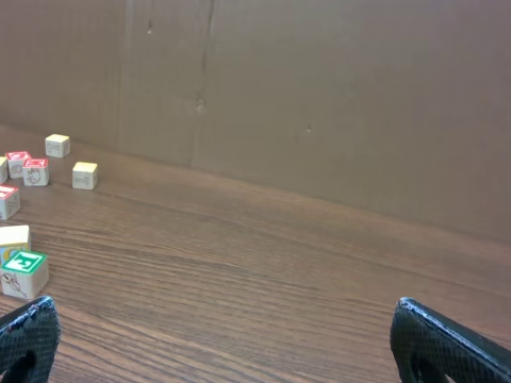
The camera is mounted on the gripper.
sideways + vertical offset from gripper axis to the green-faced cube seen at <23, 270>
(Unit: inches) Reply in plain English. In the end effector's frame, pointing the fingers straight at the green-faced cube seen at <23, 270> calls for a shift of 7 inches to the left and 5 inches down.
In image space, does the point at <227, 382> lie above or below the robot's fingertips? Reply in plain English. In the photo, the point at <227, 382> is below the robot's fingertips.
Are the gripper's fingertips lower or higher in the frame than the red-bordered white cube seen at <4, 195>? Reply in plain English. In the frame, the gripper's fingertips appear lower than the red-bordered white cube seen at <4, 195>.
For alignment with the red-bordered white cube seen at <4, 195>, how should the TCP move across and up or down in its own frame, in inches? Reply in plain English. Move 10 inches to the left and 4 inches down.
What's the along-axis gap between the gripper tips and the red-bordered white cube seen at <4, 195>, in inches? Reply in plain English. 12 inches in the pointing direction.
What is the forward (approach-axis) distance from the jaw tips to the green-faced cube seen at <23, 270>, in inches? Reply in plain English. 7 inches or so.
